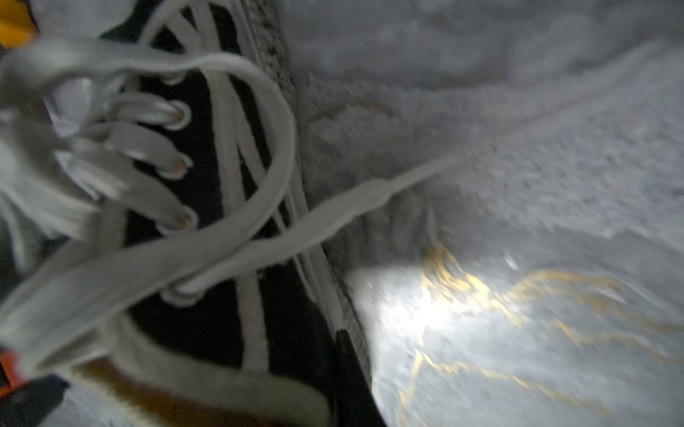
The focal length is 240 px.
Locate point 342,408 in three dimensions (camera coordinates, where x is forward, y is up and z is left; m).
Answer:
(0.065, -0.051, -0.003)

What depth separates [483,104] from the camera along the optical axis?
3.55 inches

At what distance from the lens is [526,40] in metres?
0.08

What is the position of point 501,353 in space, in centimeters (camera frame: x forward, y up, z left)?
(10.6, -6.0, -7.5)

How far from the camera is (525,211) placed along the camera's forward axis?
9.3 cm

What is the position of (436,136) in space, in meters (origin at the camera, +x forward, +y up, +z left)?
(0.097, 0.028, -0.043)

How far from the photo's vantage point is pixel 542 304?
9.7cm

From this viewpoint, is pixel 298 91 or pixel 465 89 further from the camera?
pixel 298 91

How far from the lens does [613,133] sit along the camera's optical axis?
3.17 inches

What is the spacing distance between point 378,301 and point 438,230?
4.4cm

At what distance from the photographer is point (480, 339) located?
0.353ft

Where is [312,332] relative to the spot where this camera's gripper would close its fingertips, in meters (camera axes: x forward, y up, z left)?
(-0.030, 0.019, 0.006)

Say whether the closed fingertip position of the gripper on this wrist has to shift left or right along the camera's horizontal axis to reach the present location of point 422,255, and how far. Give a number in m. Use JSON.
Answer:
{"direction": "right", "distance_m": 0.041}

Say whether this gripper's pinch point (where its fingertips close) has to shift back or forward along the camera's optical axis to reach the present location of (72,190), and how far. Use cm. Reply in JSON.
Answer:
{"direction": "back", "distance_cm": 3.9}

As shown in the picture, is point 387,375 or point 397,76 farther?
point 387,375

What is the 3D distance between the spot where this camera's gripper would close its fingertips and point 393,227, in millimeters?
53

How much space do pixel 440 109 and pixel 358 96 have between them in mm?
34

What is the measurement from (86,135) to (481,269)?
0.14 meters

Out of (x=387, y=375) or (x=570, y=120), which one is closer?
(x=570, y=120)

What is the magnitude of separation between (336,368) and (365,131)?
0.09 meters

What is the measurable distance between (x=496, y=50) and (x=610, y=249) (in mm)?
79

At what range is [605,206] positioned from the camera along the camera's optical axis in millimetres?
85

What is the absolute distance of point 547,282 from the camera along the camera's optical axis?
3.74 inches

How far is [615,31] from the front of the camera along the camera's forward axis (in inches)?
2.98

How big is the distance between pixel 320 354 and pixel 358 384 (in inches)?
0.61
